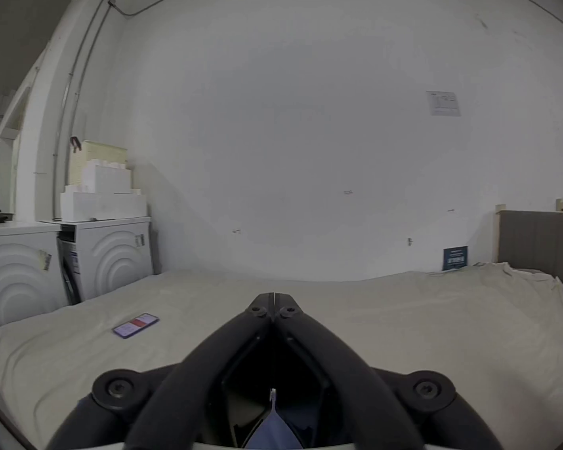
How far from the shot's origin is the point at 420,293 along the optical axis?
0.820 meters

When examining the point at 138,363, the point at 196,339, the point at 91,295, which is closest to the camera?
the point at 138,363

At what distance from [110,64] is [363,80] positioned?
241.2 centimetres

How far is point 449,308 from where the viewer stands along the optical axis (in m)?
0.634

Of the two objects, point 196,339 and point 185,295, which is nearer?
point 196,339

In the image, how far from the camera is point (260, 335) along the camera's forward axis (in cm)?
8.2

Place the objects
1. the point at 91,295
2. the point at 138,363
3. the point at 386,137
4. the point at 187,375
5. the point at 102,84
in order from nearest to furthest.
the point at 187,375, the point at 138,363, the point at 91,295, the point at 386,137, the point at 102,84

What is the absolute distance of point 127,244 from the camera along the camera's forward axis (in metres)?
1.124

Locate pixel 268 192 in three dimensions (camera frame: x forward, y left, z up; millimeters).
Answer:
(1259, 72, 181)

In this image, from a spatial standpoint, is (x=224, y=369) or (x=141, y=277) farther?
(x=141, y=277)

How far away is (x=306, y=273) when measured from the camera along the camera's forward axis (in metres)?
1.254

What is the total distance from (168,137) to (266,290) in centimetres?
121.6

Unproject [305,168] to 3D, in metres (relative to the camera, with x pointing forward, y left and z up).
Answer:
(1.204, -0.132, 0.310)

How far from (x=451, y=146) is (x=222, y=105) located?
1.450m

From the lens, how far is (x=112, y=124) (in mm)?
1486

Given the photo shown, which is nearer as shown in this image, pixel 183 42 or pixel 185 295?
pixel 185 295

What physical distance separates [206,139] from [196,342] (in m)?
1.173

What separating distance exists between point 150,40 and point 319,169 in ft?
6.470

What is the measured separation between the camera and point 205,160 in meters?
1.324

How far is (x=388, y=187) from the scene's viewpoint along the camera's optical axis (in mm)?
1123

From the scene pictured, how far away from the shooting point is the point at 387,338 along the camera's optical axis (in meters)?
0.567

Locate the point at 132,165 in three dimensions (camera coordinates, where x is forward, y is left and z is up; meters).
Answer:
(1.462, 1.168, 0.436)

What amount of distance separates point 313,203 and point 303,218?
0.097 metres
